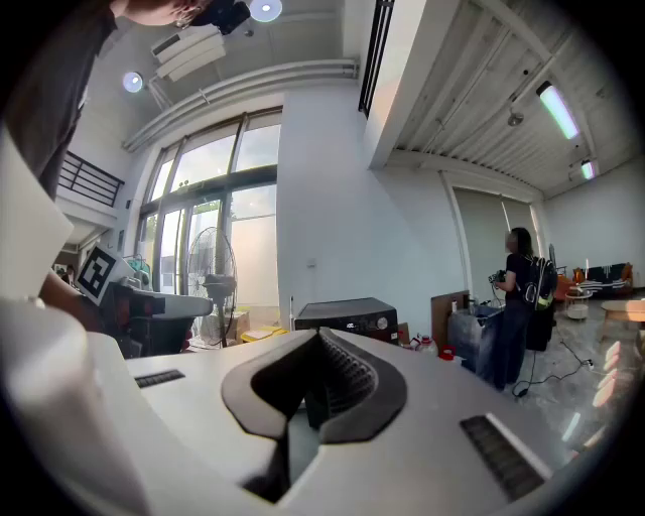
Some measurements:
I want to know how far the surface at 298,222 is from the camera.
It's roughly 169.0 cm from the lens.
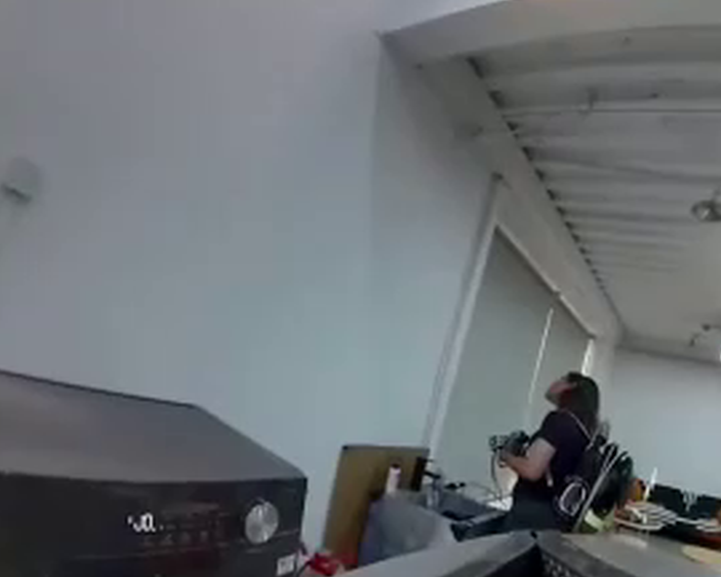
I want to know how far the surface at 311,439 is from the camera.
It's roughly 166.7 cm from the lens.
